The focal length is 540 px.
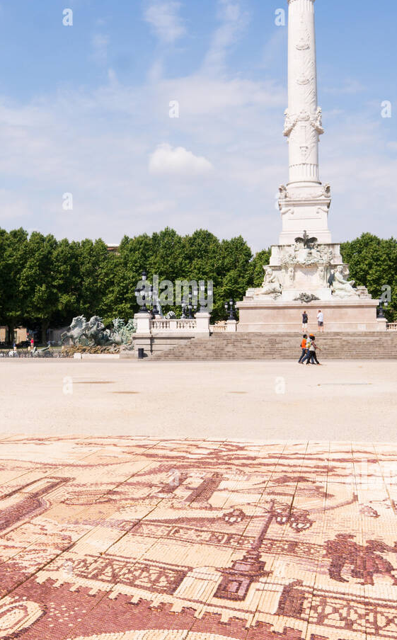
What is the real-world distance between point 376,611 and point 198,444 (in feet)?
14.4

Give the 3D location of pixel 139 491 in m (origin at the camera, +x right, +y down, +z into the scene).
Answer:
(-0.55, 1.59, 4.99)

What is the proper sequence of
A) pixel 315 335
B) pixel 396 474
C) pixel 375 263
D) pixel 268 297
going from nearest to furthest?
pixel 396 474, pixel 315 335, pixel 268 297, pixel 375 263

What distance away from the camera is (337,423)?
938cm

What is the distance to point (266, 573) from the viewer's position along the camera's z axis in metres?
3.36

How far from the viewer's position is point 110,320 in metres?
66.1

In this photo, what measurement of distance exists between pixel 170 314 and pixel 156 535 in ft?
126

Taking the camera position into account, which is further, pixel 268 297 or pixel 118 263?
pixel 118 263

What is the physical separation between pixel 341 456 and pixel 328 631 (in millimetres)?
3929

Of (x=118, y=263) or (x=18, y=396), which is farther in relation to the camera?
(x=118, y=263)

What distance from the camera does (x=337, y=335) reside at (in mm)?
35300

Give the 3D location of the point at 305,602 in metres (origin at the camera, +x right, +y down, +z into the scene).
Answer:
(0.59, 1.55, 2.99)

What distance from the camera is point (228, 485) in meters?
5.26

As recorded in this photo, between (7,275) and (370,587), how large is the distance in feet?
202

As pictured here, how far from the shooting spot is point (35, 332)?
2767 inches

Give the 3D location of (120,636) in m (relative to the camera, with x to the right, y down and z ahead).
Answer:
(-0.38, 1.54, 2.60)

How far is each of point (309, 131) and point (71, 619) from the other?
4720cm

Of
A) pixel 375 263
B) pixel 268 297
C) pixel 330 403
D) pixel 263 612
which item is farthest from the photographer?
pixel 375 263

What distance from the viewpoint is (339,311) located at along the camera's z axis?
4150 cm

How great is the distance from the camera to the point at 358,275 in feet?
221

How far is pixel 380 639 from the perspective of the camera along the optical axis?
2.65 m

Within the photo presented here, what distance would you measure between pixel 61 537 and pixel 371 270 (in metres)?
66.5

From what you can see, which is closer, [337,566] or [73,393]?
[337,566]
